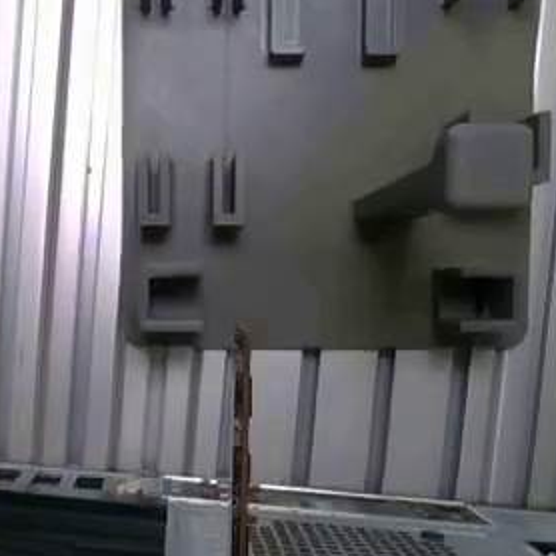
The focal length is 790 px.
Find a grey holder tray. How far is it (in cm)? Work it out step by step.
Pixel: (339, 145)
Endpoints: (125, 127), (547, 127)
Size in the image = 547 - 125 = 422 px
True size ≈ 19.8 cm
Distance from the camera = focal length · true size / size in the image = 790 · 19.8 / 422 = 37.1 cm
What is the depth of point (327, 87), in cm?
39.2
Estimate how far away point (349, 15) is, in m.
0.389
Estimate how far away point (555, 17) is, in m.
0.398
